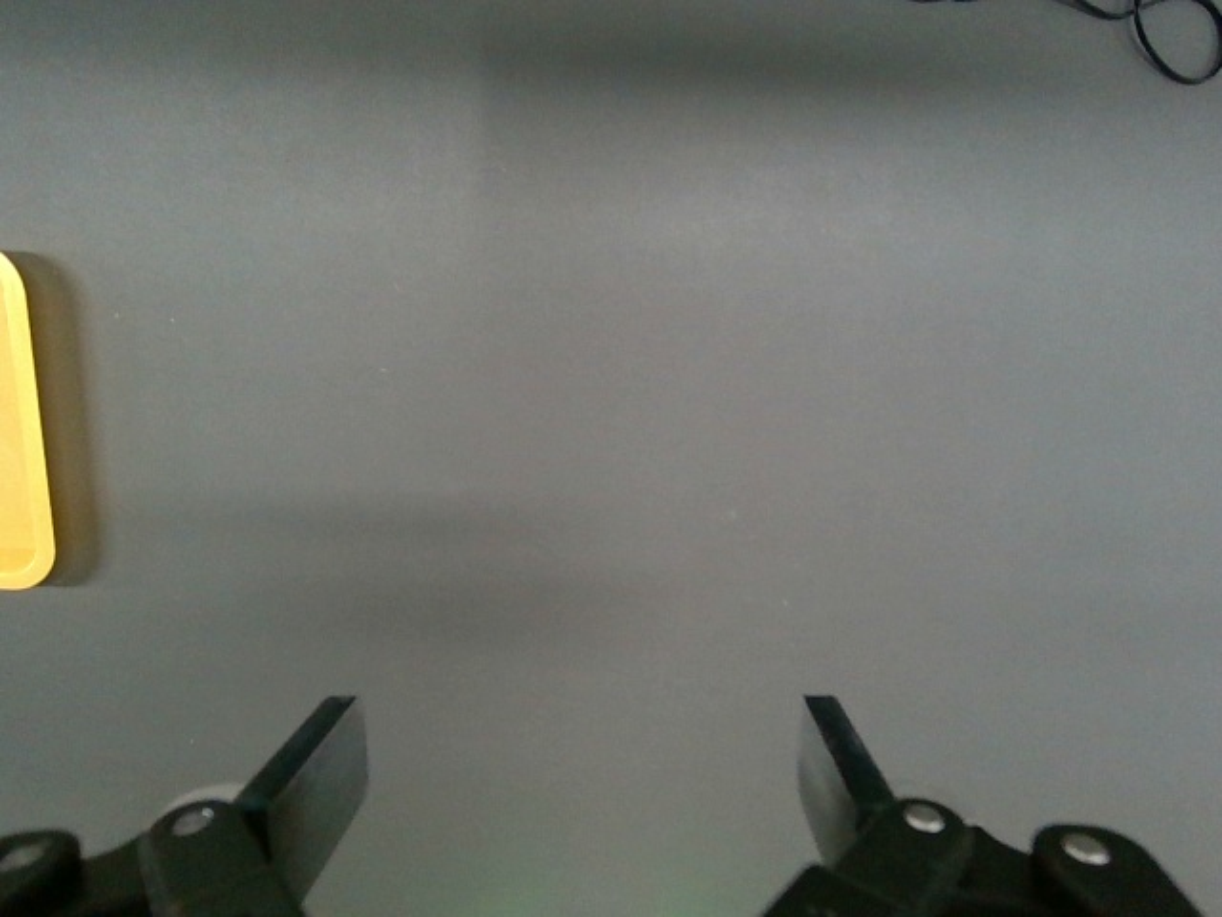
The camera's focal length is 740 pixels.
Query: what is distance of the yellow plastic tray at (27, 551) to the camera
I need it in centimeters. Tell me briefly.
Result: Somewhere near 59.4 cm.
